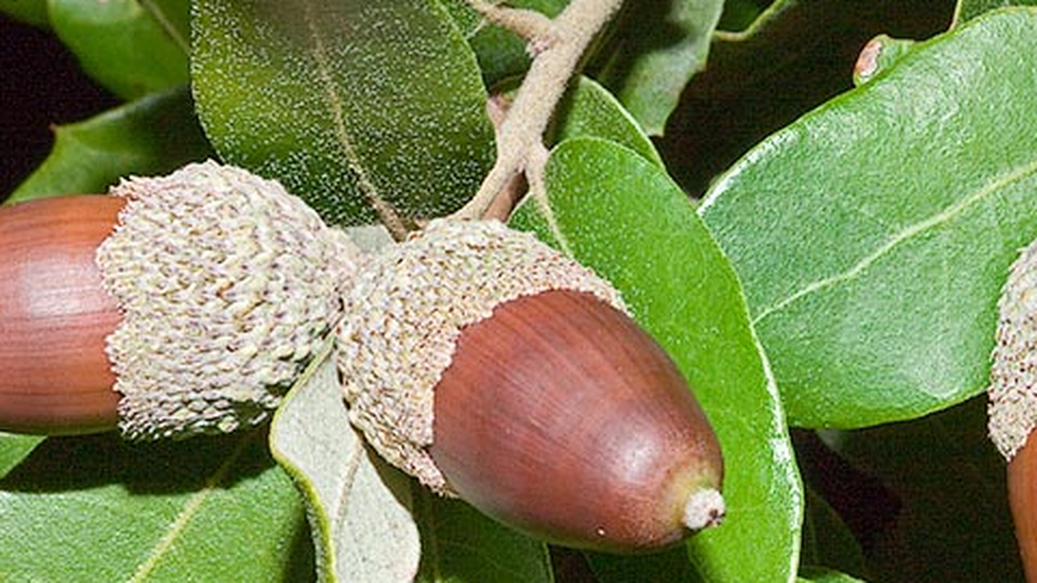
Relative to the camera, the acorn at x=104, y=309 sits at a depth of 191 millimeters.
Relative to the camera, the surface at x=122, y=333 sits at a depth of 190 millimeters.
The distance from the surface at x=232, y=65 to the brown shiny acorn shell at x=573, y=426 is 34 millimeters.
